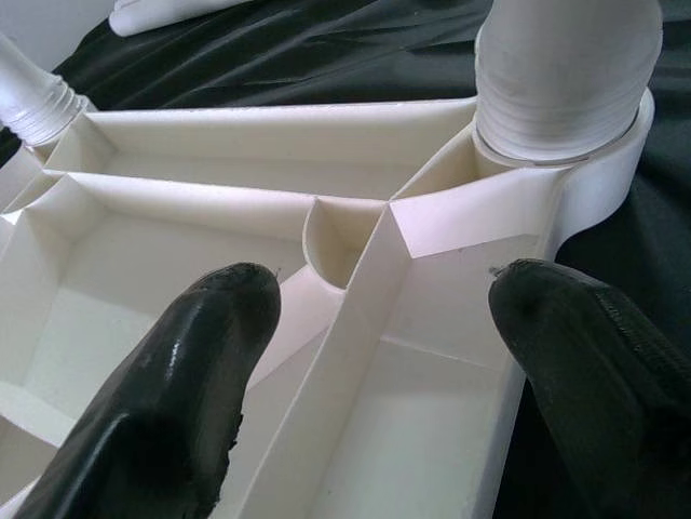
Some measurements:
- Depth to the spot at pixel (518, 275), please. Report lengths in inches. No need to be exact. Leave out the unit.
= 4
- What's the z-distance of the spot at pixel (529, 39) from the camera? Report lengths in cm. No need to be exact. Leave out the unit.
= 12
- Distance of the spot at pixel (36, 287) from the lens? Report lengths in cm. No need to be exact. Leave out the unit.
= 23
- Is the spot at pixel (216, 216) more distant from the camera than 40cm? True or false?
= false
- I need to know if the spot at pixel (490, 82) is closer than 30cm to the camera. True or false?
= true
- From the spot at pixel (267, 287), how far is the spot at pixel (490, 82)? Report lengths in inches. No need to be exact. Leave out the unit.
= 4
